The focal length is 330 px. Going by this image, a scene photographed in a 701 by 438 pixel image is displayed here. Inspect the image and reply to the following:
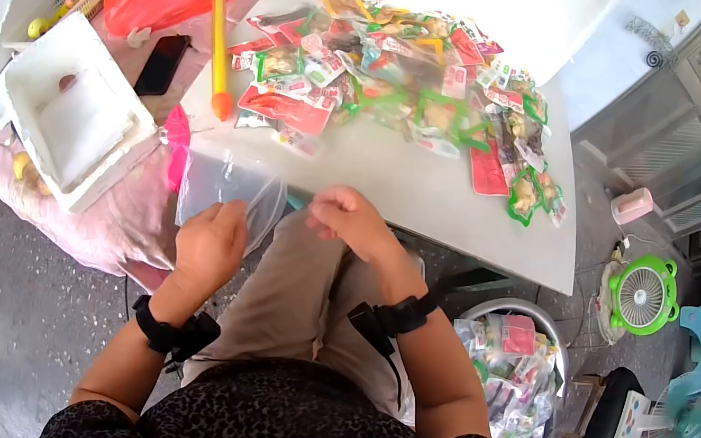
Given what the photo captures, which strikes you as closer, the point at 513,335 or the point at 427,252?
the point at 513,335

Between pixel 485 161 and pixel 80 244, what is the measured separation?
2.410ft

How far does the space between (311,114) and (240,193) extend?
0.169 meters

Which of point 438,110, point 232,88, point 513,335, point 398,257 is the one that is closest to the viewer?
point 398,257

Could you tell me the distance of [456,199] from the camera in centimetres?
52.1

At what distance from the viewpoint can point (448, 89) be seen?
1.716 ft

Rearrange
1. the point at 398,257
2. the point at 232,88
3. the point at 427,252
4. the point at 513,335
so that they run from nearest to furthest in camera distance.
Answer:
the point at 398,257 → the point at 232,88 → the point at 513,335 → the point at 427,252

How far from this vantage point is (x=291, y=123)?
0.475 metres

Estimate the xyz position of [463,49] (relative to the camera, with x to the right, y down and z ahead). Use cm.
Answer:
(24.5, -35.0, 58.1)

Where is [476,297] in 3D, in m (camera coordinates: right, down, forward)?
(0.419, 0.253, 0.992)

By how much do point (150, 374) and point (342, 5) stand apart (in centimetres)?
70.2

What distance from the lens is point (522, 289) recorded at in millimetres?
1076

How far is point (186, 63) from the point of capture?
54.1 centimetres

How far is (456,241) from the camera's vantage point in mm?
501

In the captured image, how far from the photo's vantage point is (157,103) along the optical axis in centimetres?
49.0

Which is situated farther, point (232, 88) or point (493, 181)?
point (493, 181)

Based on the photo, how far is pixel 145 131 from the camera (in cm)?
42.4

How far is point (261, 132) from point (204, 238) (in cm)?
22.2

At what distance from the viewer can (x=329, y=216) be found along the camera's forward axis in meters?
0.369

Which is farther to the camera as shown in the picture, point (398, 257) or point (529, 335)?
point (529, 335)

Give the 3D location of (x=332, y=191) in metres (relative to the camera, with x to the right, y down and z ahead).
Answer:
(-0.021, -0.033, 0.387)

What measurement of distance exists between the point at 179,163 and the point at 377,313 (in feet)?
1.163

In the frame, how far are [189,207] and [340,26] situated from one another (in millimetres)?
432
